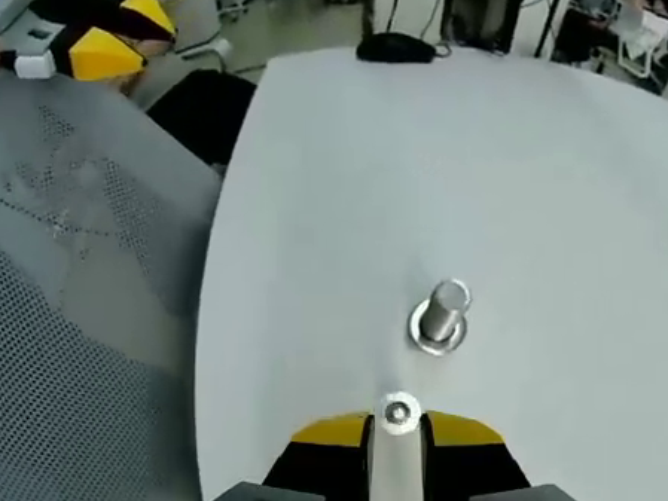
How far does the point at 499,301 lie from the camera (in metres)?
0.201

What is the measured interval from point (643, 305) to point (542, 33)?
1948 millimetres

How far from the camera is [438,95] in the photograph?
13.05 inches

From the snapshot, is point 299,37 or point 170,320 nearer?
point 170,320

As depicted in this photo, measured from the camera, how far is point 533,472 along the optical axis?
0.445 feet

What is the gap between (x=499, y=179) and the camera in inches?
10.10

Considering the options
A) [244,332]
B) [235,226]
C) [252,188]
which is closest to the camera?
[244,332]

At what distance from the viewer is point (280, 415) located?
183mm

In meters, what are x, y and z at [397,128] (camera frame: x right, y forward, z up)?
(0.062, 0.303, 0.127)

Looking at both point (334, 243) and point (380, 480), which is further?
point (334, 243)

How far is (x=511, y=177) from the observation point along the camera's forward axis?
0.841 ft

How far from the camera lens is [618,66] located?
1.252 m

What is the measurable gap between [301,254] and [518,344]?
172 mm

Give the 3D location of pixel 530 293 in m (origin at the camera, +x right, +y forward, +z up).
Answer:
(0.144, 0.199, -0.030)

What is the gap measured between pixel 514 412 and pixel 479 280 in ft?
0.324

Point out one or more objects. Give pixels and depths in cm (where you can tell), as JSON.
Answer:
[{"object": "short metal threaded stud", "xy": [442, 314], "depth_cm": 14.1}, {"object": "grey mesh chair", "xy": [51, 292]}, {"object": "white table", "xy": [557, 216], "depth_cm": 23.0}, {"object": "small silver washer", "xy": [400, 412], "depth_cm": 12.8}]

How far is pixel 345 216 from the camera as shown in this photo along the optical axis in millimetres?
254

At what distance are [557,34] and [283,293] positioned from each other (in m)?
2.356
